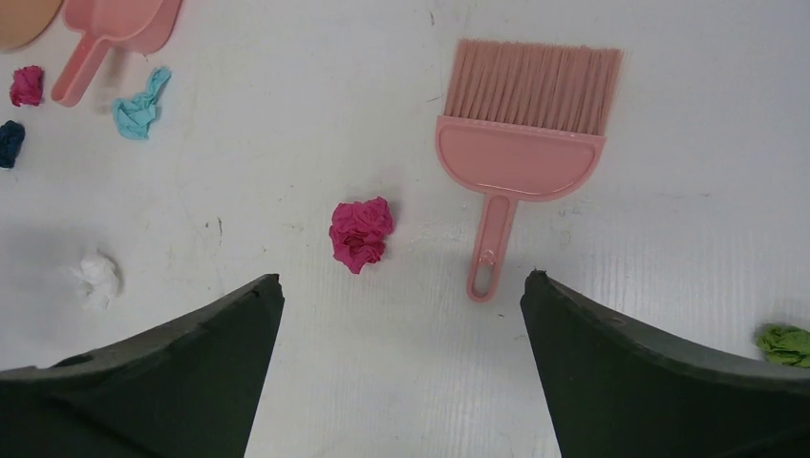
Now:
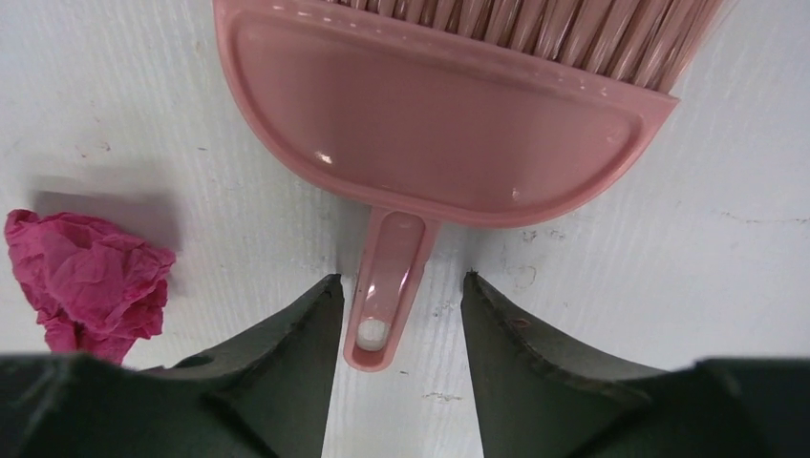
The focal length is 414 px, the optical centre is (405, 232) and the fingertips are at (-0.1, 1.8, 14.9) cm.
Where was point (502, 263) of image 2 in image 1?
[551, 230]
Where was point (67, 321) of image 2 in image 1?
[346, 244]
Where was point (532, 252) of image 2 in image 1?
[565, 222]
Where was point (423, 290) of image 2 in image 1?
[512, 243]
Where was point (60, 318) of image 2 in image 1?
[344, 244]
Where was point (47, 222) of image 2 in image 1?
[349, 206]
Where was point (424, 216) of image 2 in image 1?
[508, 196]
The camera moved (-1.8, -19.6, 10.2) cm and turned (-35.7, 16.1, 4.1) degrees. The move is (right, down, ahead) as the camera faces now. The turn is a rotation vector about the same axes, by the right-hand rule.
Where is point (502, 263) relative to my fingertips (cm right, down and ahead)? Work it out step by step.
In image 1: (551, 230)
Lens distortion: small
Corrected for the turn = (551, 230) rotated by (35.7, -16.1, -4.1) degrees = (433, -69)
Disparity in y = -69 - 263 = -332 px
Pixels from centre = -69 - 232 = -301 px
Depth = (focal length × move down - pixels from centre × move ahead) / disparity = (414 × (-19.6) - (-301) × 10.2) / (-332) = (-8114.4 - (-3070.2)) / (-332) = -5044.2 / (-332) = 15.2 cm
Right of the camera = (x - centre x) × depth / focal length = (502 - 405) × 15.2 / 414 = 3.6 cm
Down from the camera = (y - centre y) × depth / focal length = (263 - 232) × 15.2 / 414 = 1.1 cm
From the fingertips = (right, down, depth) - fingertips = (3.6, 1.1, 15.2) - (-0.1, 1.8, 14.9) = (3.7, -0.7, 0.3) cm
Between the fingers? maybe
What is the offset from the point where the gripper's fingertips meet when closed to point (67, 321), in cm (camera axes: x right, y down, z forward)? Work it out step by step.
In image 1: (346, 244)
Lens distortion: small
Corrected for the turn = (346, 244) rotated by (35.7, -16.1, -4.1) degrees = (177, -52)
Disparity in y = -52 - 321 = -373 px
Pixels from centre = -52 - 232 = -284 px
Depth = (focal length × move down - pixels from centre × move ahead) / disparity = (414 × (-19.6) - (-284) × 10.2) / (-373) = (-8114.4 - (-2896.8)) / (-373) = -5217.6 / (-373) = 14.0 cm
Right of the camera ≈ -11.6 cm
Down from the camera ≈ 3.0 cm
From the fingertips = (right, down, depth) - fingertips = (-11.6, 3.0, 14.0) - (-0.1, 1.8, 14.9) = (-11.5, 1.2, -0.9) cm
Between the fingers? no
